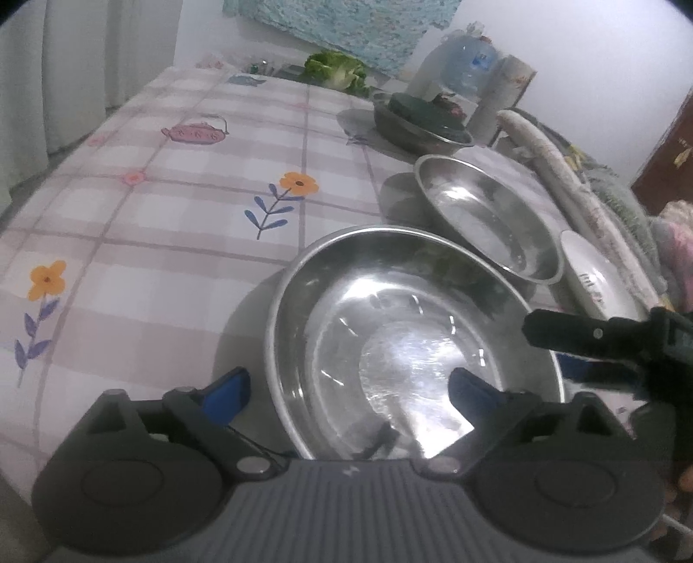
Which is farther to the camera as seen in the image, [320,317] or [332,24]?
[332,24]

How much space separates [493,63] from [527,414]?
215.1 cm

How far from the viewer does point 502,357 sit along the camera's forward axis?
20.5 centimetres

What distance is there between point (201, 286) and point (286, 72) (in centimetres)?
71.3

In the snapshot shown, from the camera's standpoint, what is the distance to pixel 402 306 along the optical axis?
0.703 ft

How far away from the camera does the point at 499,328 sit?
213 mm

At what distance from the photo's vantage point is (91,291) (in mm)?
149

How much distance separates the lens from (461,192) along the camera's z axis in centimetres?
37.6

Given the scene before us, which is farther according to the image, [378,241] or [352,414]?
[378,241]

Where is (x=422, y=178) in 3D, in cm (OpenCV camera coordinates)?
(7.6, -11.9, 31.1)

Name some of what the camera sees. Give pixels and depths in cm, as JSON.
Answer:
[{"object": "checked counter cloth", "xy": [182, 208], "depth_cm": 21.4}, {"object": "white plate", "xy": [602, 277], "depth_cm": 38.1}, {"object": "dark covered bowl", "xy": [422, 121], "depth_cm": 35.8}]

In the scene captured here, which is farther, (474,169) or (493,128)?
(493,128)

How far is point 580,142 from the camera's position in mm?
1900

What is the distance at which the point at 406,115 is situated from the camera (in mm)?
364

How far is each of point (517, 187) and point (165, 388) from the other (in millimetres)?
581

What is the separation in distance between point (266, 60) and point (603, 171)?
1.891 meters

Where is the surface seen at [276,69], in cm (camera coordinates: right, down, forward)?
(-42.3, -131.9, 152.9)

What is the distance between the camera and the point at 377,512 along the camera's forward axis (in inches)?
1.84
